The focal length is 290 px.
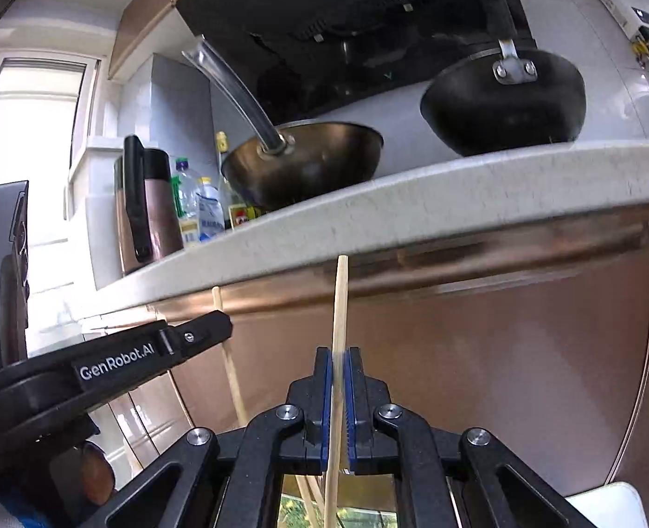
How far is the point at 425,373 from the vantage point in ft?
0.66

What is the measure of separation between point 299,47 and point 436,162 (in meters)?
0.49

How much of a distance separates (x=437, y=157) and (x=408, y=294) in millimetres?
630

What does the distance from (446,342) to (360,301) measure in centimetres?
7.2

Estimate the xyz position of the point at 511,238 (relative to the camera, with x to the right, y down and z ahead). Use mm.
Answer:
(124, -19, 161)

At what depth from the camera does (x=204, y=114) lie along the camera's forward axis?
0.95 meters

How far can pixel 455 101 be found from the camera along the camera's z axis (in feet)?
1.12

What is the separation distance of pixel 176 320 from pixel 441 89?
490mm

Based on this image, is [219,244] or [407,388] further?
[219,244]

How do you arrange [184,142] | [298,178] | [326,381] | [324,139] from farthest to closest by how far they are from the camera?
1. [184,142]
2. [298,178]
3. [324,139]
4. [326,381]

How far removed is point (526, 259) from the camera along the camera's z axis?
0.16 meters

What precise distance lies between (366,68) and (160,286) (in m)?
0.73

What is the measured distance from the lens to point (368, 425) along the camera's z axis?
0.237ft

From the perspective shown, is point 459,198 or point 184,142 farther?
point 184,142

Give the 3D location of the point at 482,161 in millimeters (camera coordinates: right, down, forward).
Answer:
(101, -68, 157)

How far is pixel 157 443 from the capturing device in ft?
1.54

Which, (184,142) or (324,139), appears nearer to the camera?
(324,139)

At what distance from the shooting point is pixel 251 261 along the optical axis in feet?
0.81

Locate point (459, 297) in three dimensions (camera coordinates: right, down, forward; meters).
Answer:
(0.094, 0.022, 0.182)

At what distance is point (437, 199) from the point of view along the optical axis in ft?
0.57

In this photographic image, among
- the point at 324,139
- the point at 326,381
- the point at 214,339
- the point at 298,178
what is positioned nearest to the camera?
the point at 326,381

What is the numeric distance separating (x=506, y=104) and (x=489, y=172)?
25.5cm

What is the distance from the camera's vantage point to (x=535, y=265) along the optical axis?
0.512 feet
